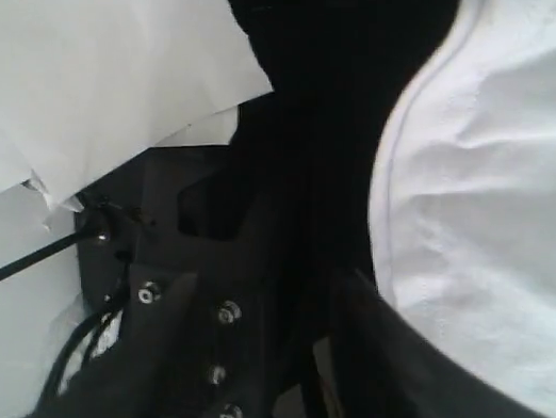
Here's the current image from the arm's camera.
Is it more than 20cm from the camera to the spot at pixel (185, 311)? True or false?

False.

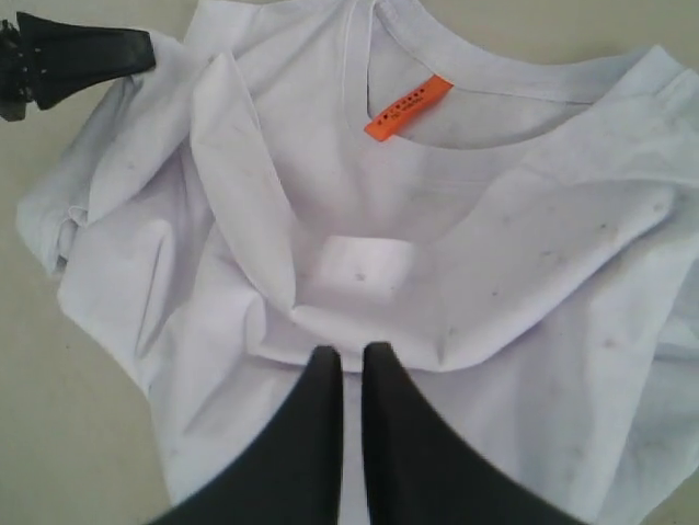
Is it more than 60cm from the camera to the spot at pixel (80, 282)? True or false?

False.

